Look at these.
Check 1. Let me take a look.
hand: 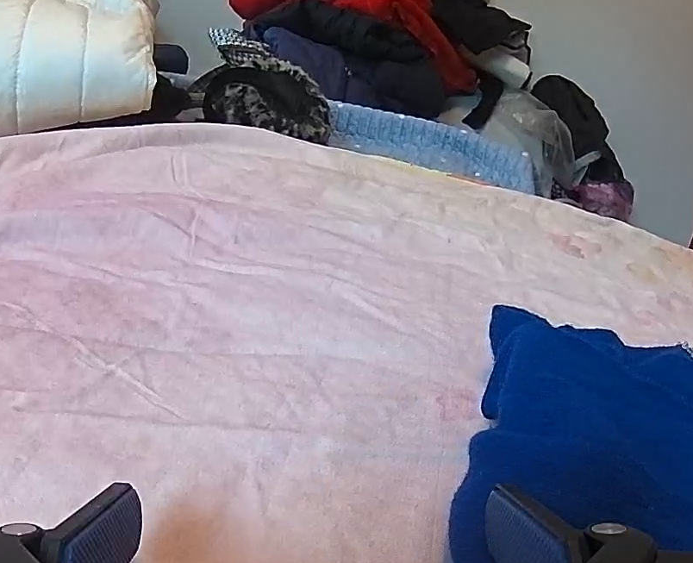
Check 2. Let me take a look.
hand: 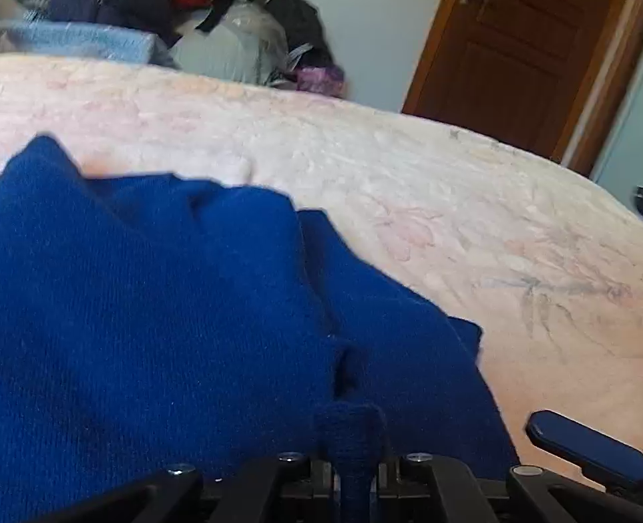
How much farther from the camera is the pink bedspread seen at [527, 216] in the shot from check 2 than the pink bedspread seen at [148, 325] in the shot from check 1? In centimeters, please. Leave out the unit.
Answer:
23.4
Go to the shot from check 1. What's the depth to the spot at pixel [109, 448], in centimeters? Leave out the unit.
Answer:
18.3
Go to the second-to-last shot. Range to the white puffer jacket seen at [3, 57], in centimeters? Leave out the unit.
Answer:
48.0
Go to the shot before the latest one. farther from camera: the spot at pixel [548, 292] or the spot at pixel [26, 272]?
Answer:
spot at pixel [548, 292]
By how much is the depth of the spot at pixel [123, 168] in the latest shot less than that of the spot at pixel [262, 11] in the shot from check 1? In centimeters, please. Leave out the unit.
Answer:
133.7
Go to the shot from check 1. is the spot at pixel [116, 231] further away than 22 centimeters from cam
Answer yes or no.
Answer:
yes
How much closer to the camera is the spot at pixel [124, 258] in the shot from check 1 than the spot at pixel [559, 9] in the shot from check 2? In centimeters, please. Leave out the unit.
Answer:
172.4
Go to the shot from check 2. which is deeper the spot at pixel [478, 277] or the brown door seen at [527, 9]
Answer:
brown door seen at [527, 9]
